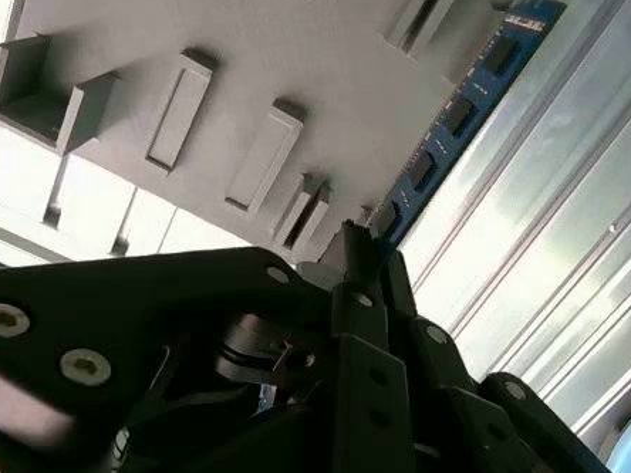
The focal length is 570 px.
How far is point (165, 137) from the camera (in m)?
0.27
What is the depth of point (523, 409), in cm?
11.9
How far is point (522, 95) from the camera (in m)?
0.27
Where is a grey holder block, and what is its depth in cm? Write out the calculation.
Location: (280, 128)
Edge pixels: (239, 208), (289, 113)
Size in pixels = sqrt((289 - 239)^2 + (208 - 113)^2) = 107 px
True size: about 5.5 cm
Depth = focal length * true size / size in pixels = 570 * 5.5 / 107 = 29.3 cm
